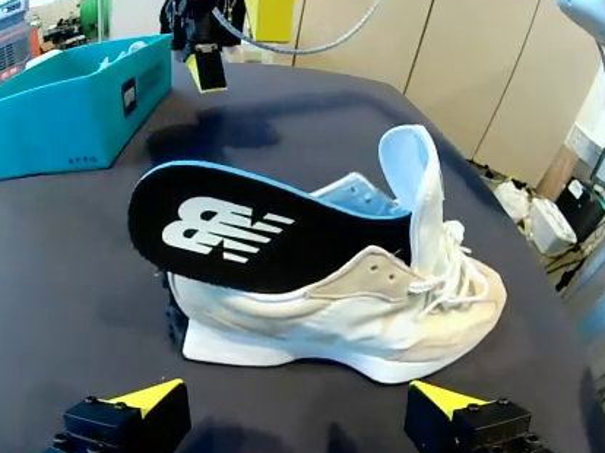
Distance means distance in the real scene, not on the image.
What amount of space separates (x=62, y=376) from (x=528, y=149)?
3.162 metres

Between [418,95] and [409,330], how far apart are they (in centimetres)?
225.2

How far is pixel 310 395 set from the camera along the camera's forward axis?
201 millimetres

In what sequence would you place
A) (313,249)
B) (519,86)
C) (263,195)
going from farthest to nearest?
(519,86) > (313,249) > (263,195)

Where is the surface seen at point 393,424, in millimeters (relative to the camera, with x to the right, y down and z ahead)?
(70, 146, 190)

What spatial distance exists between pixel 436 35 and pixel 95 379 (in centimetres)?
236.3

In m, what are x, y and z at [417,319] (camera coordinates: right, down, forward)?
(0.080, 0.063, 0.198)

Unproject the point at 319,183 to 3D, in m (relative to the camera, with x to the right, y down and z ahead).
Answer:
(0.022, -0.057, 0.405)

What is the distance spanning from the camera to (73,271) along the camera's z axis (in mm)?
241

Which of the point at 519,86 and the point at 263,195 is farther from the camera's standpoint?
the point at 519,86

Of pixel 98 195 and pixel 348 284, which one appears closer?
pixel 348 284

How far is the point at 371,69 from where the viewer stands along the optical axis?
192.5 cm

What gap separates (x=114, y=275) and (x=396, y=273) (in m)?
0.242

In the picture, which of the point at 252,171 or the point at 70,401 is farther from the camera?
the point at 252,171

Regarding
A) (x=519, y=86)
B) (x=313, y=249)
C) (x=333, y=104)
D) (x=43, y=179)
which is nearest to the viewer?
(x=313, y=249)

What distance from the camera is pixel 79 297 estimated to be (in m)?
0.222

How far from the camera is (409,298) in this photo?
0.188 meters

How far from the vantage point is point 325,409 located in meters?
0.194

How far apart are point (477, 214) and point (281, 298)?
395 mm

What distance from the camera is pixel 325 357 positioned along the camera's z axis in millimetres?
213

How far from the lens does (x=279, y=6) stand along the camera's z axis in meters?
0.129

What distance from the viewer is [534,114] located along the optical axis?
197.8 cm

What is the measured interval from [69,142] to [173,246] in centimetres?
34.0
